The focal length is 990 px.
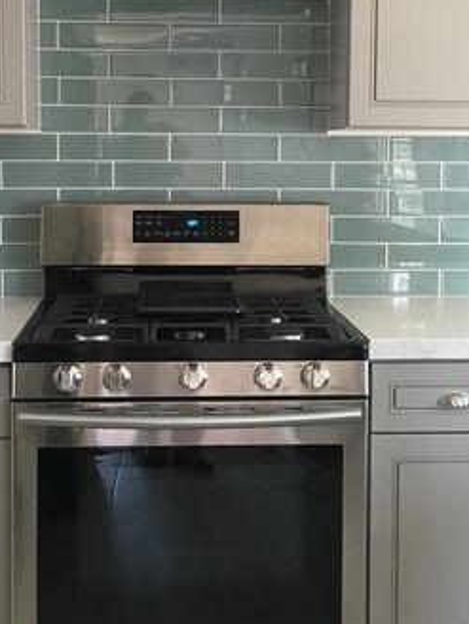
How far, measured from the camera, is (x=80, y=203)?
2.61m

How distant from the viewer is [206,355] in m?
2.13

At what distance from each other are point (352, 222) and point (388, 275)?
179 mm

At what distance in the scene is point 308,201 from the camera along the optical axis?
2710 millimetres

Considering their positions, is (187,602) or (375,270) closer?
(187,602)

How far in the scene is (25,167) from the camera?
2.65 meters

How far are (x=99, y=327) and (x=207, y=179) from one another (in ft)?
2.07

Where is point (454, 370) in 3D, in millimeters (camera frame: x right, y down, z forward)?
(486, 128, 2221)

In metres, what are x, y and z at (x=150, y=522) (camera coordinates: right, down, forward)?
(-0.18, 0.45, 2.19)

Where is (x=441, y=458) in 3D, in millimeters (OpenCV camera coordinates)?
(457, 320, 2246)

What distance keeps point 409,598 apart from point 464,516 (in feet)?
0.72

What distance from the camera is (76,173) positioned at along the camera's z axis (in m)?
2.67

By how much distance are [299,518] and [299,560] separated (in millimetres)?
95

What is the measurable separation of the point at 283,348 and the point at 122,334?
1.18ft

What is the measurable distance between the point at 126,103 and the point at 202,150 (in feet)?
0.80

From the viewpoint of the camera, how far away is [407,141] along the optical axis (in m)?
2.72

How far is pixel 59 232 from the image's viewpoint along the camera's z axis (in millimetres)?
2614

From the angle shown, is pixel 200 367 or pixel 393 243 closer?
pixel 200 367

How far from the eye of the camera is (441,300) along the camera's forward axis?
272 centimetres

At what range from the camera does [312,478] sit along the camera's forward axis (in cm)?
219

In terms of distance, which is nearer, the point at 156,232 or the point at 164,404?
the point at 164,404
